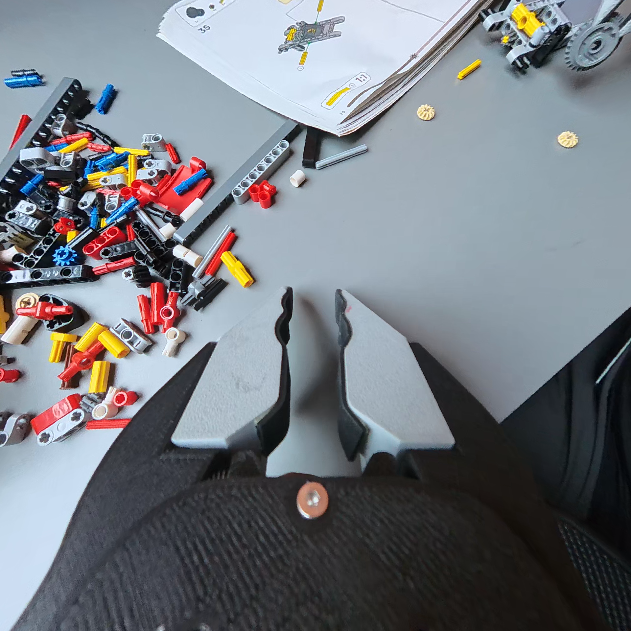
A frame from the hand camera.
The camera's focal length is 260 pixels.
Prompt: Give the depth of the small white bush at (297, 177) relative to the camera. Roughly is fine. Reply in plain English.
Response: Looking through the camera, the small white bush at (297, 177) is about 176 millimetres away.

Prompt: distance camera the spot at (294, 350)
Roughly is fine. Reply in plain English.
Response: The range from the camera to the spot at (294, 350) is 153 millimetres.

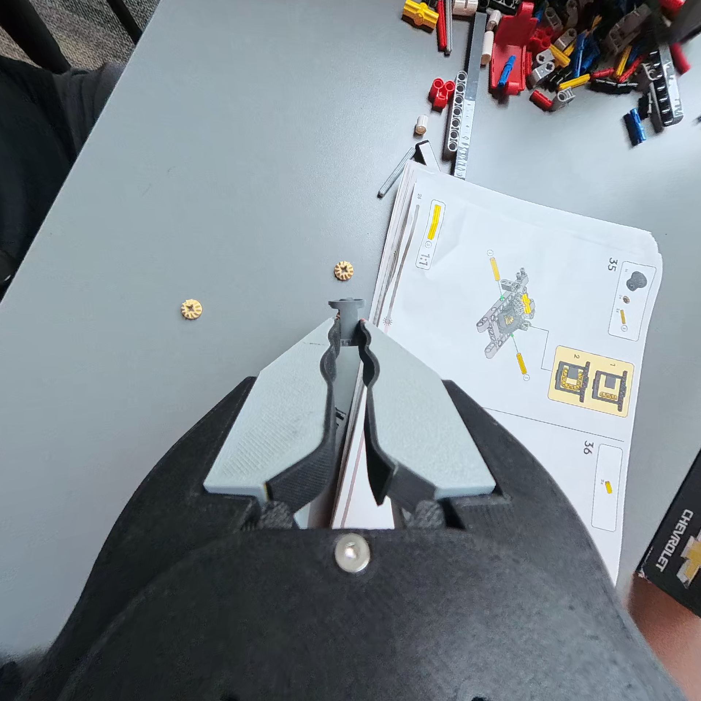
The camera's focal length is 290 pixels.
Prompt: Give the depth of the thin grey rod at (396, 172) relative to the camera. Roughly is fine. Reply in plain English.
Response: Looking through the camera, the thin grey rod at (396, 172) is about 201 millimetres away.

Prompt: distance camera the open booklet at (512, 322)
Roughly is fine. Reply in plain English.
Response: The range from the camera to the open booklet at (512, 322) is 207 millimetres.

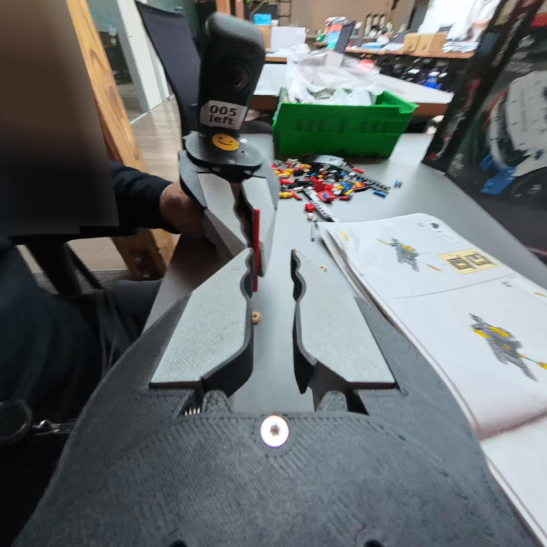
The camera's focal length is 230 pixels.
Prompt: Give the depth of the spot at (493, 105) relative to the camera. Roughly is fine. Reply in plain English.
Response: Looking through the camera, the spot at (493, 105) is about 380 millimetres away.

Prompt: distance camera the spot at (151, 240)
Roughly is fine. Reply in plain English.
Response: The range from the camera to the spot at (151, 240) is 1009 millimetres.

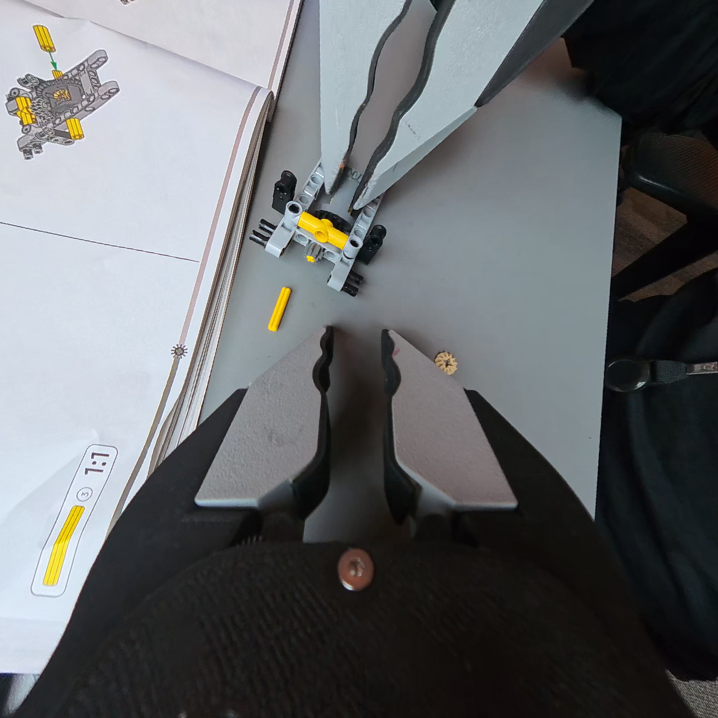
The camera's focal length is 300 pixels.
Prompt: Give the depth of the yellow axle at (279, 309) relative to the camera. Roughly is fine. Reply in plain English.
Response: Looking through the camera, the yellow axle at (279, 309) is about 147 millimetres away.

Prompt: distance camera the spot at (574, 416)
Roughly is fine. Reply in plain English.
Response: The range from the camera to the spot at (574, 416) is 181 millimetres.

